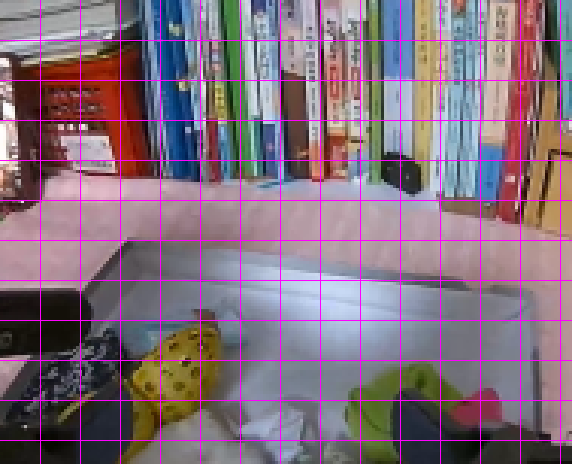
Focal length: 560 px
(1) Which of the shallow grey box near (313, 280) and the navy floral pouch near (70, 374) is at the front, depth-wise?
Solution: the navy floral pouch
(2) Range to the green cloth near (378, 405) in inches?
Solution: 10.3 inches
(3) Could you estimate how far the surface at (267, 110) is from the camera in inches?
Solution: 21.1 inches
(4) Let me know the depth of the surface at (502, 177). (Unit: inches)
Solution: 18.9 inches
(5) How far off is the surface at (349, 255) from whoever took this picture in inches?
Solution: 17.8 inches
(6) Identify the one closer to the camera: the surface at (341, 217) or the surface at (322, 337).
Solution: the surface at (322, 337)
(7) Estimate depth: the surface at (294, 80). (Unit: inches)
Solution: 20.2 inches
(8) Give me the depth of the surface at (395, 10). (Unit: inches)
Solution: 18.2 inches
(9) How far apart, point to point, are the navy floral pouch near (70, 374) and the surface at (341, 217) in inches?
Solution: 11.2 inches
